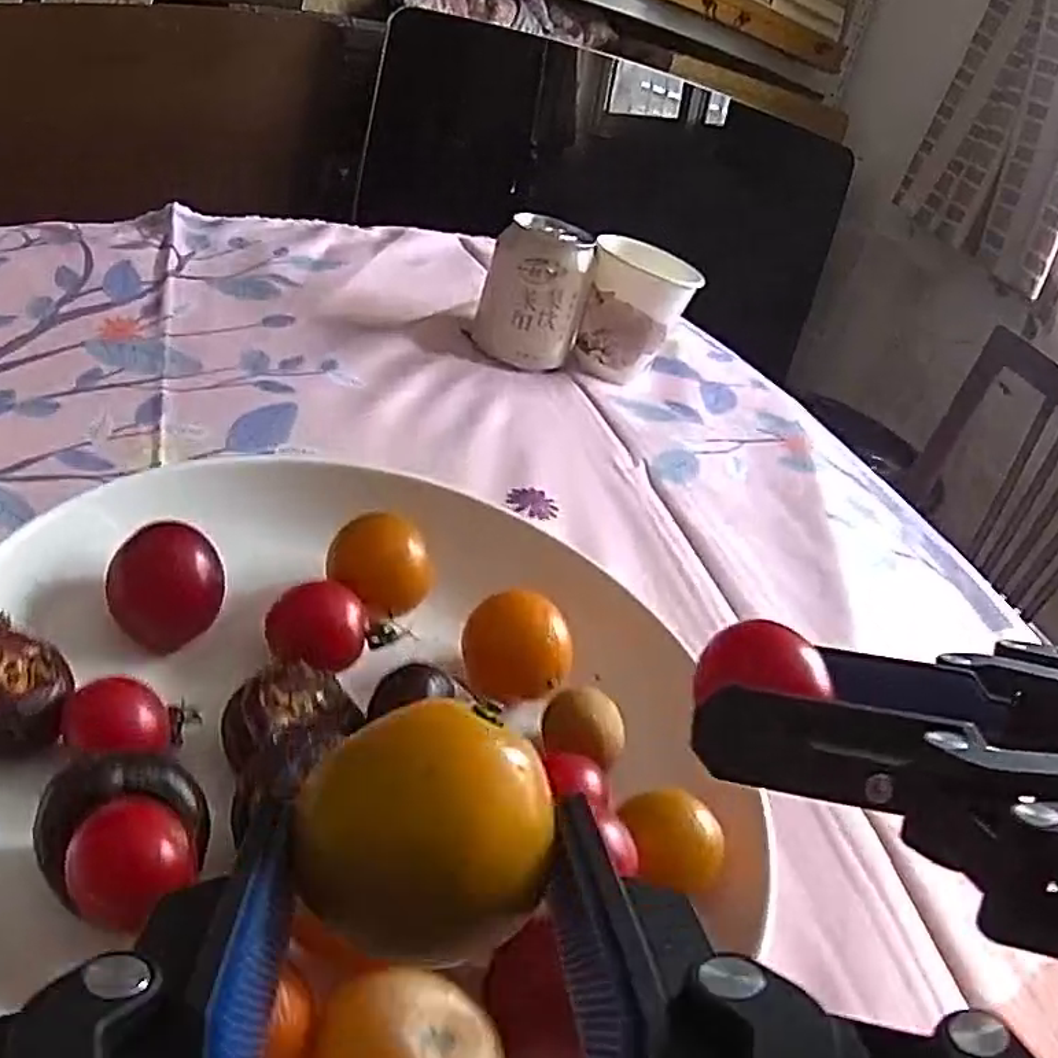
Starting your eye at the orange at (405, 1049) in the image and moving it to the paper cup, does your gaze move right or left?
Right
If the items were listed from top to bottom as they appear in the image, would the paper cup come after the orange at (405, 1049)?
No
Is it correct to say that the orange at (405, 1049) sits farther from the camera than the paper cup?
No
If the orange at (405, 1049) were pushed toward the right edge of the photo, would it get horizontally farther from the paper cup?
No
